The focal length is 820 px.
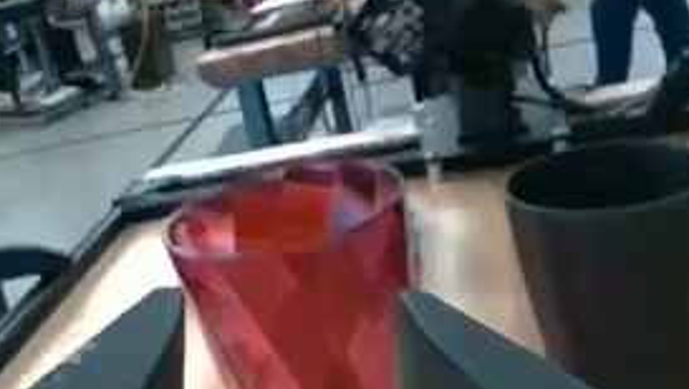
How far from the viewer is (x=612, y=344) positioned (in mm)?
331

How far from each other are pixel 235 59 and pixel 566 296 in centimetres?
148.3

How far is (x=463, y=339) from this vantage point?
91mm

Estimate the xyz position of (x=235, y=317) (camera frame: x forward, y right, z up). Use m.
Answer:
(0.272, -0.037, -0.041)

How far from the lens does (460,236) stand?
24.67 inches

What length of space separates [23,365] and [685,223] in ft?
1.47

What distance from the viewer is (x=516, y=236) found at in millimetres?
336

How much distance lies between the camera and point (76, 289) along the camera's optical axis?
26.53 inches

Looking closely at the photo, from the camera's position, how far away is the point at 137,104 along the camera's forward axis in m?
5.31

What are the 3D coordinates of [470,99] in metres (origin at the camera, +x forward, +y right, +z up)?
(0.751, 0.109, 0.084)

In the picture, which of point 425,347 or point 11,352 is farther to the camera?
point 11,352

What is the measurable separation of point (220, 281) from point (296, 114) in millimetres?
1905

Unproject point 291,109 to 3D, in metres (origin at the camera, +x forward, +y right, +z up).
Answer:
(2.078, -0.141, 0.214)

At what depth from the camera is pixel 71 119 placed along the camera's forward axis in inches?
209.56

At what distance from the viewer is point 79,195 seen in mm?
3874

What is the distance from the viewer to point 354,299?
274mm

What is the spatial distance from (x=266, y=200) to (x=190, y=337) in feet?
0.82

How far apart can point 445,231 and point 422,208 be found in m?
0.06

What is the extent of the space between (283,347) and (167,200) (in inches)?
22.29
